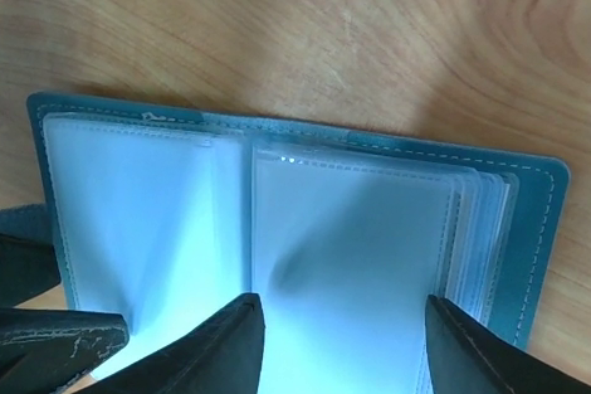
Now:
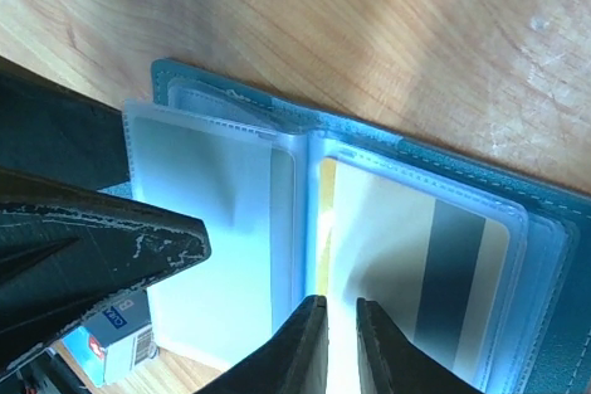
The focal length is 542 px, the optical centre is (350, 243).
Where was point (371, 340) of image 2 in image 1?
moved
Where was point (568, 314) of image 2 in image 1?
[516, 249]
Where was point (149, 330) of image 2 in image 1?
hidden
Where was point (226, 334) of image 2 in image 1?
hidden
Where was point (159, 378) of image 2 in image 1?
out of view
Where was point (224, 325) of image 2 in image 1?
hidden
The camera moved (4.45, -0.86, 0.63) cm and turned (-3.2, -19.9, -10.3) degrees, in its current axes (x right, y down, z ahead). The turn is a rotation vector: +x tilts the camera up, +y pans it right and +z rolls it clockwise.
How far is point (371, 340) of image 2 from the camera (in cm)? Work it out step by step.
In image 1: it moved, so can't triangulate
Depth ≈ 11.4 cm
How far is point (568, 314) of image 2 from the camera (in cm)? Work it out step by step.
In image 1: (516, 249)
Lens distortion: small
Corrected for the turn = (516, 249) rotated by (3.2, 19.9, 10.3) degrees = (754, 271)
Shift in x = 754 - 568 = 186 px
Pixels from centre = 754 - 350 = 404 px
Depth = (focal length · move right - pixels from centre · move ahead) / shift = (542 · 4.45 - 404 · 0.63) / 186 = (2411.9 - 254.52) / 186 = 2157.38 / 186 = 11.6 cm
